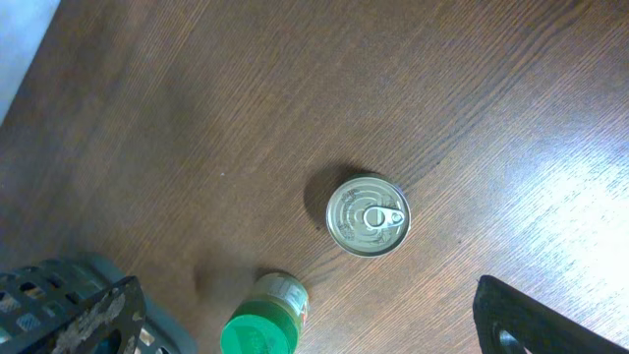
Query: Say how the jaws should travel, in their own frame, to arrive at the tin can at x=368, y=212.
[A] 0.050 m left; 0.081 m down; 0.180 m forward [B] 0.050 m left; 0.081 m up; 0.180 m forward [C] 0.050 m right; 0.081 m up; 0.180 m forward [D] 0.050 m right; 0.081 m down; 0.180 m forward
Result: D
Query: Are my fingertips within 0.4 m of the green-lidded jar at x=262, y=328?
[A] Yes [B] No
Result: A
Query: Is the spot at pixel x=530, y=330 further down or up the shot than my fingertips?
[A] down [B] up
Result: A
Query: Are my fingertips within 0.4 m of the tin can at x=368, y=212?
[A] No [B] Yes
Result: B
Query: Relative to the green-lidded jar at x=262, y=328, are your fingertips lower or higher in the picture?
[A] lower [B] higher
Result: B
